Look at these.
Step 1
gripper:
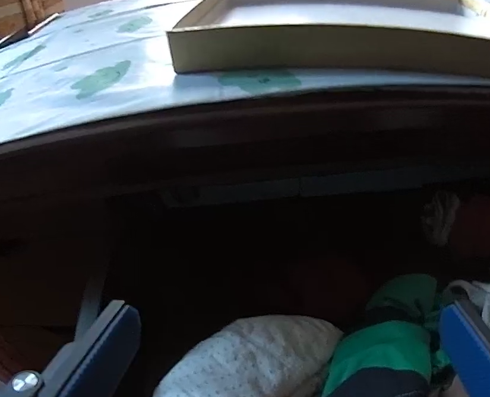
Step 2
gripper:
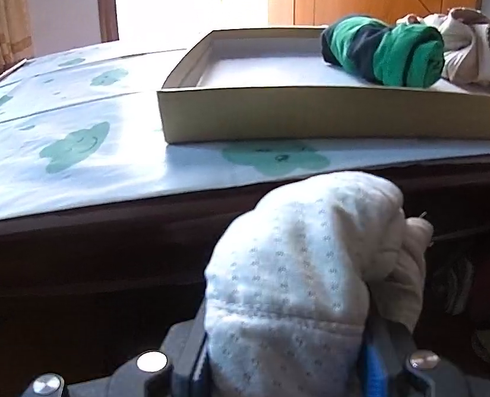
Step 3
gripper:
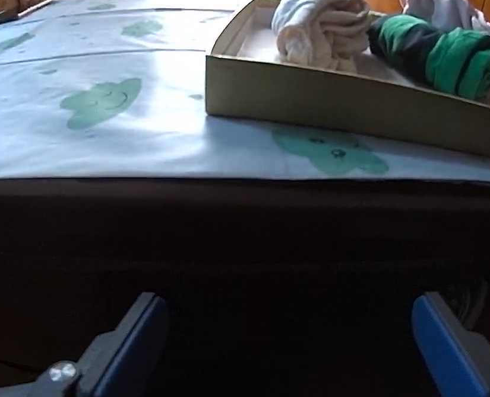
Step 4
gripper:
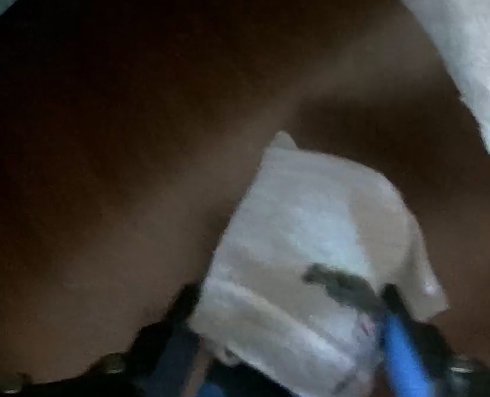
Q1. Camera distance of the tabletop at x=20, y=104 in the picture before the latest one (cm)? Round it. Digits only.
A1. 17

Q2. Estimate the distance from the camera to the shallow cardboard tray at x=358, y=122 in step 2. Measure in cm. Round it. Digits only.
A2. 17

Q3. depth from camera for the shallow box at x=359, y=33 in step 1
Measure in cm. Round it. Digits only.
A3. 18

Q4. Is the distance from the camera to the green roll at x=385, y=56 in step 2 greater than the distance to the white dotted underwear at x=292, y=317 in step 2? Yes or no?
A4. yes

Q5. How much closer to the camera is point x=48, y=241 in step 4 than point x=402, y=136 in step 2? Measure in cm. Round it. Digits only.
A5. 4

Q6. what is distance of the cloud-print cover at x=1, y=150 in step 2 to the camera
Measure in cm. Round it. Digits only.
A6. 20

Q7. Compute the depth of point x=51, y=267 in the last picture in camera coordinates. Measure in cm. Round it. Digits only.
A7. 13

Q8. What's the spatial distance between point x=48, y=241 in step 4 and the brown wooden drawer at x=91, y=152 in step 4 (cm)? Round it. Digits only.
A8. 4

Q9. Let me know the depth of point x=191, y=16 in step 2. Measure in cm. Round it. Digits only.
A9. 227

